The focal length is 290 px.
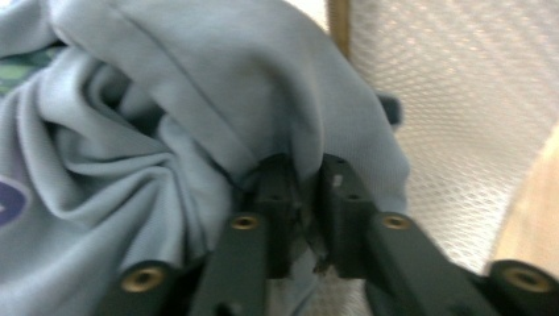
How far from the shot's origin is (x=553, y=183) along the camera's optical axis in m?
0.132

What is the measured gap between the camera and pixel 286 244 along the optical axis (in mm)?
73

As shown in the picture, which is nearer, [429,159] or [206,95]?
[206,95]

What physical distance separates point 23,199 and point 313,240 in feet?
0.311

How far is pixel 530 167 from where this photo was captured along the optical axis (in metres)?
0.140

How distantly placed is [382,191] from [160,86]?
88 millimetres

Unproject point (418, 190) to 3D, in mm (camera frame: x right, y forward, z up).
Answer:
(70, 144, -16)

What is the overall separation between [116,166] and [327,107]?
74 mm

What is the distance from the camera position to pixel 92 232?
90 mm

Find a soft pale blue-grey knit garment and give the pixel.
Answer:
(165, 132)

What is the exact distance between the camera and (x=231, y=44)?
0.267ft

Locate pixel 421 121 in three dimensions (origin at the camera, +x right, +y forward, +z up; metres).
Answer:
(0.084, 0.169, 0.022)

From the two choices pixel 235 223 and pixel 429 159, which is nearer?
pixel 235 223

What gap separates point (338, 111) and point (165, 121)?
0.058 meters

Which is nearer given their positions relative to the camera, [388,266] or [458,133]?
[388,266]

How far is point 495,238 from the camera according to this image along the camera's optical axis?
12.0 centimetres

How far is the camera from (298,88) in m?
0.087

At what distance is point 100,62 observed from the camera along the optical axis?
3.63 inches
